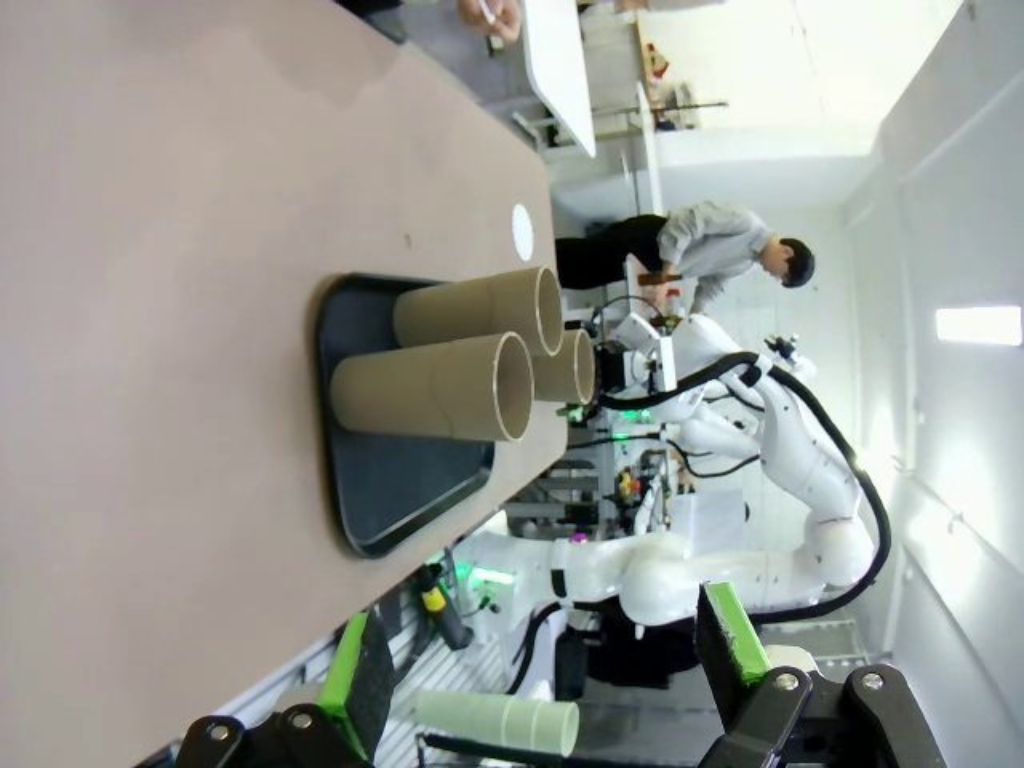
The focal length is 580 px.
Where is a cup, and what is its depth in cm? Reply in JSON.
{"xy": [520, 303], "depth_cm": 51.7}
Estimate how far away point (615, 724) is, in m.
4.21
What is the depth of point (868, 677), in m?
0.09
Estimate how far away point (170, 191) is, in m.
0.31
